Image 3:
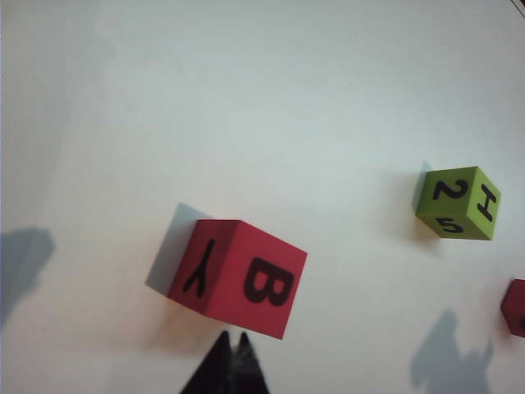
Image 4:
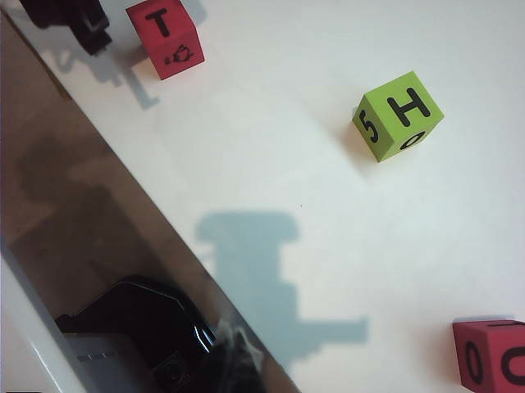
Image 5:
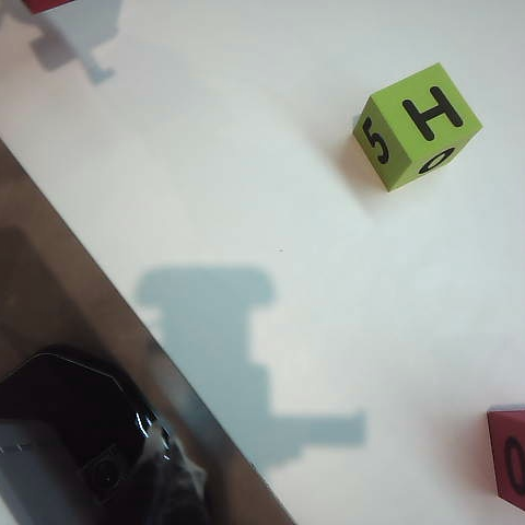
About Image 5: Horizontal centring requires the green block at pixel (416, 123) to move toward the left.
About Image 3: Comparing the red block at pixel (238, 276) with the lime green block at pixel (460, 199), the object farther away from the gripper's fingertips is the lime green block.
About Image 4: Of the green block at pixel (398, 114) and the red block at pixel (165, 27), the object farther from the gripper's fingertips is the red block.
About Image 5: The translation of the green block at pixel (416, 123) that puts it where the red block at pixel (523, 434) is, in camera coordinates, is 0.046 metres to the right, 0.180 metres down and 0.032 metres back.
